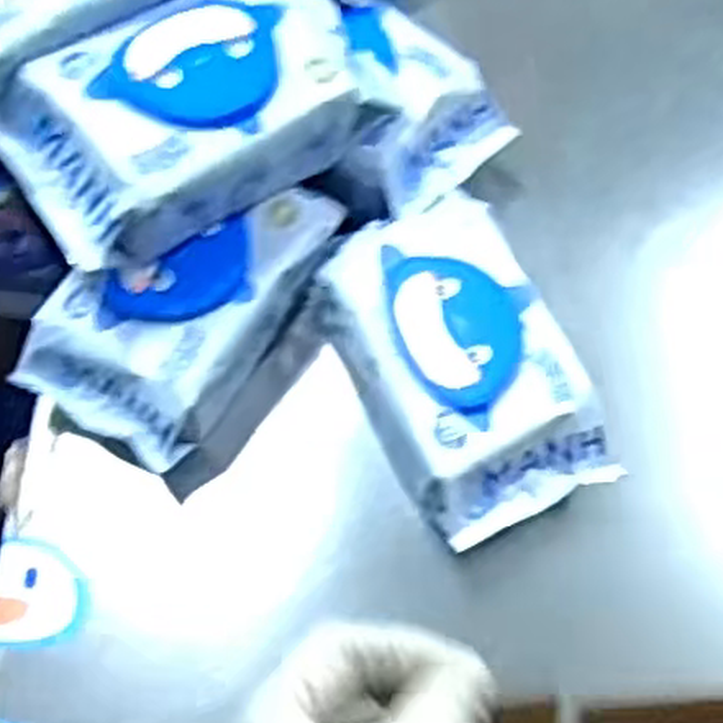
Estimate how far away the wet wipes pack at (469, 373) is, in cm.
61.8
